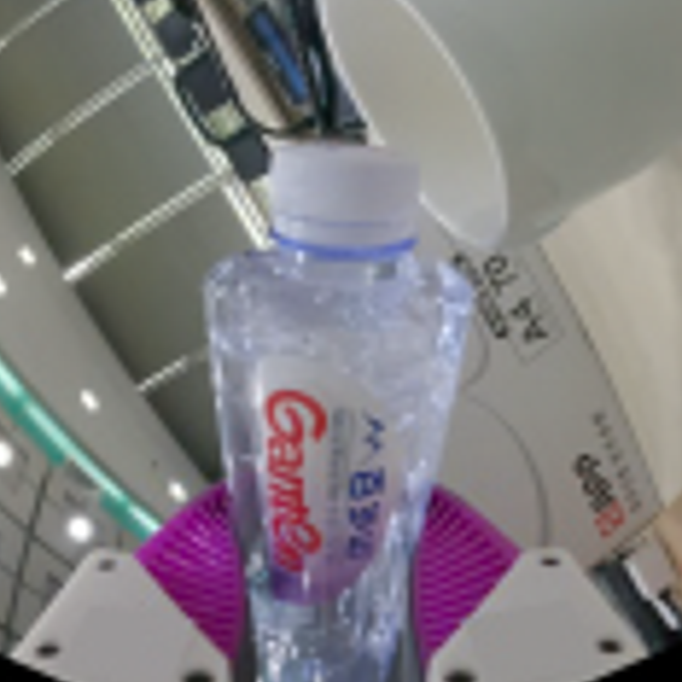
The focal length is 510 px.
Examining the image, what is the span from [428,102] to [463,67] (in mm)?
61

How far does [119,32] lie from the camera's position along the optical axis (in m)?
4.07

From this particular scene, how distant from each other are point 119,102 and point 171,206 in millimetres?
1226

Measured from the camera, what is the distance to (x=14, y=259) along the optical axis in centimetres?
373.0

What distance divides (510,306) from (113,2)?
18.050ft

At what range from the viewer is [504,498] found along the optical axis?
0.33m

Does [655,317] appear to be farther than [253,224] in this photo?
No

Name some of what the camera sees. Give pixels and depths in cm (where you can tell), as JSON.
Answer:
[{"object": "white paper cup", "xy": [550, 14], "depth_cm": 7.7}, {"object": "clear plastic water bottle", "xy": [329, 422]}, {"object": "green light strip", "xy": [55, 434], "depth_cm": 326.2}]

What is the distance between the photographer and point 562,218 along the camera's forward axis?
112mm

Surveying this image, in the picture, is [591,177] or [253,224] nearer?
[591,177]

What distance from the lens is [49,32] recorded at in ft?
12.78

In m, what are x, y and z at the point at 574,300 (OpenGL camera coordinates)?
(0.157, 0.024, -0.317)

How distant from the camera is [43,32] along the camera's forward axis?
12.724 ft

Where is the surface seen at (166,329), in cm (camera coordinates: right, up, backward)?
(-181.2, 9.5, -508.4)

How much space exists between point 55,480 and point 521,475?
3.46m

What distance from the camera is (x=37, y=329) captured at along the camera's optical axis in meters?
3.63

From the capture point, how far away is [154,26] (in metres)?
4.03

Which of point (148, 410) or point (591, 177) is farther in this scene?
point (148, 410)
